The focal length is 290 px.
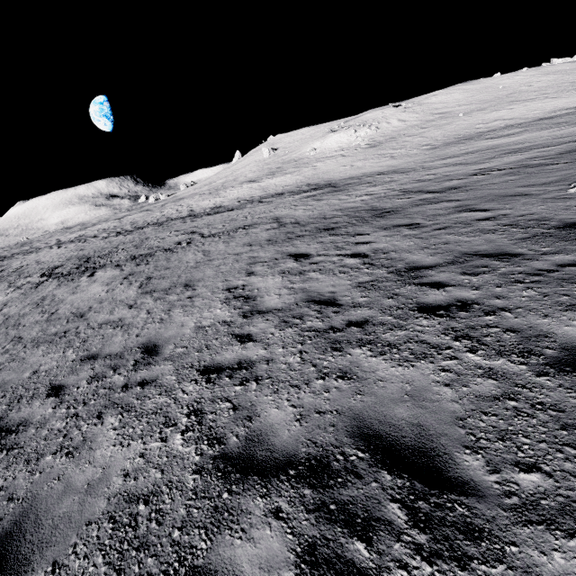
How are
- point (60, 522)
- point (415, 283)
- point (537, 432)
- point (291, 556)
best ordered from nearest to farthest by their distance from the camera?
1. point (291, 556)
2. point (537, 432)
3. point (60, 522)
4. point (415, 283)

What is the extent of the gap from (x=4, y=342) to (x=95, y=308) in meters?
2.85

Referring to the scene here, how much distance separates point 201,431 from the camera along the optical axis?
391cm

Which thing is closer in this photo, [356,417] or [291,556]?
[291,556]

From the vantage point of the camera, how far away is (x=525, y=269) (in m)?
5.65

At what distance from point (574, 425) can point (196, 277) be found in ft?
34.6

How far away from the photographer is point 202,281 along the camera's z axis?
1044 centimetres

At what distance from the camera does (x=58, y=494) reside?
3.57 meters

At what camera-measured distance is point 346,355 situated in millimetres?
4617

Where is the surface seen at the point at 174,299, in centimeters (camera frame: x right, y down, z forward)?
(-374, 37, 946)

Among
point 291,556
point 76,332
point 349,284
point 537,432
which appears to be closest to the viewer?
point 291,556

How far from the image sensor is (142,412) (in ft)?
15.1

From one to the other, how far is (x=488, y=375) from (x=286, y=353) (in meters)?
2.94

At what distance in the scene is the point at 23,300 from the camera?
590 inches

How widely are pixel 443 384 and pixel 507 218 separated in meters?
7.59

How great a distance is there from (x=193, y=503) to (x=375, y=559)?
183 centimetres

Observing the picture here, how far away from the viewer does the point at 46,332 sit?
960cm

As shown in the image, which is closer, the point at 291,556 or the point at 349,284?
the point at 291,556

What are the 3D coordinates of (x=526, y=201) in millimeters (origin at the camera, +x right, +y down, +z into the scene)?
(7936, -2895, 9602)

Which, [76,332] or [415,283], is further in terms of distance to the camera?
[76,332]

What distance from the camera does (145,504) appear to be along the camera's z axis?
3113mm

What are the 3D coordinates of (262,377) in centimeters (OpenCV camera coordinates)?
(-41, 144, 464)

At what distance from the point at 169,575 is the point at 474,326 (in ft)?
15.5
